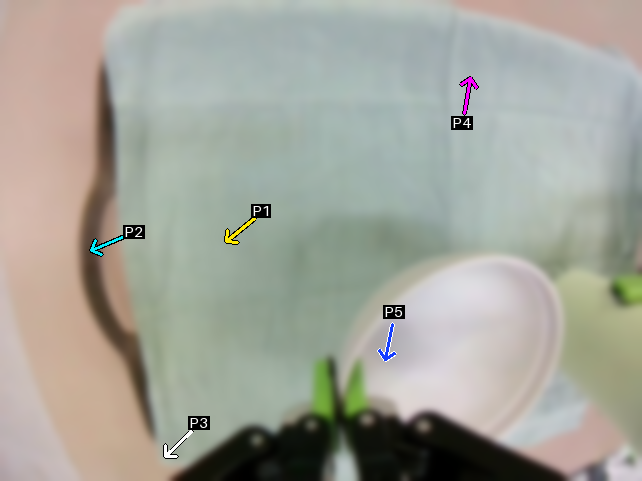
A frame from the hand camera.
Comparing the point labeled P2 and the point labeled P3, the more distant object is the point labeled P3.
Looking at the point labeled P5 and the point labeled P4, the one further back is the point labeled P4.
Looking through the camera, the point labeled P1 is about 8.1 inches away.
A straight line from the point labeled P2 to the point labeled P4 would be 10.2 inches long.
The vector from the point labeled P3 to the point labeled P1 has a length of 7.0 inches.
